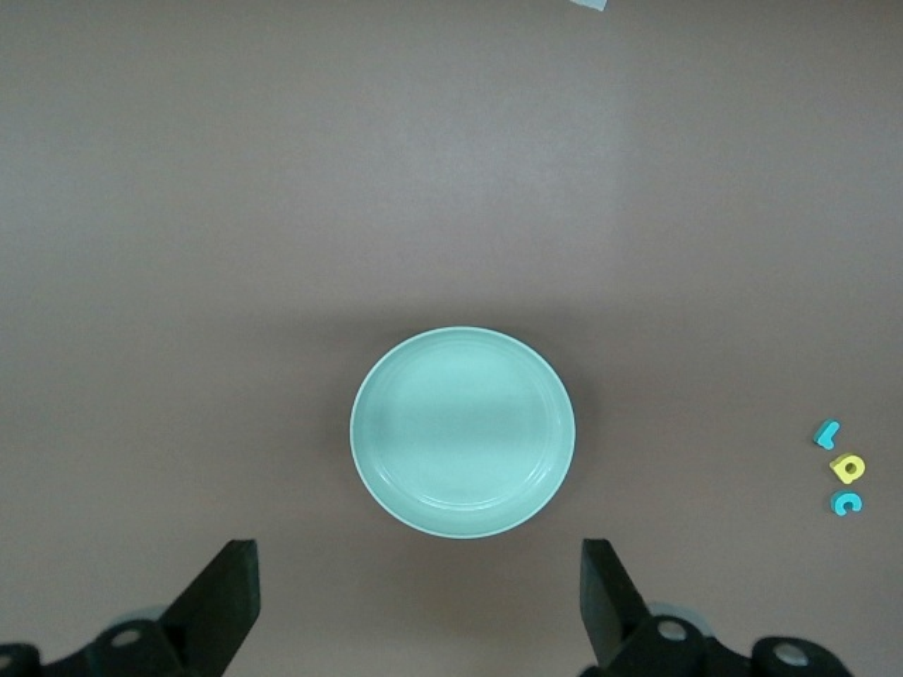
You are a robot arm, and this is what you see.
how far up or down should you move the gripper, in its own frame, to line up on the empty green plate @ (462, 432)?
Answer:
down by 4.7 cm
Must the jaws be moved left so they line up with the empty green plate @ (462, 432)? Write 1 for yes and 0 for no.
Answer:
0
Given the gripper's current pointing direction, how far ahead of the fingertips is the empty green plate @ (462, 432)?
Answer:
33.4 cm
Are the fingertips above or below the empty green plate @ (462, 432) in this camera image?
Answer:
below
